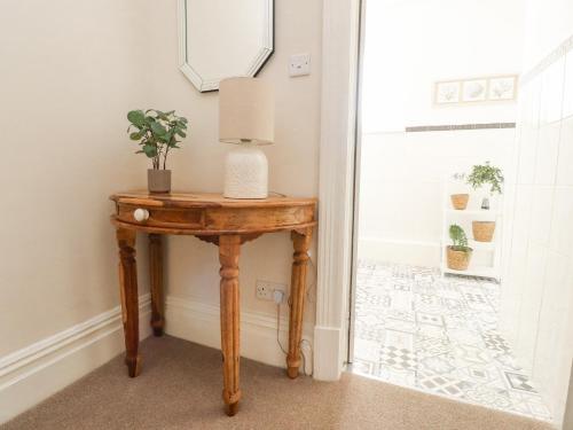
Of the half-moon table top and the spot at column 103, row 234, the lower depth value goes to the half-moon table top.
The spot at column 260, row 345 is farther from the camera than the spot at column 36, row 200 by 0.32 m.
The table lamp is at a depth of 1.34 m.
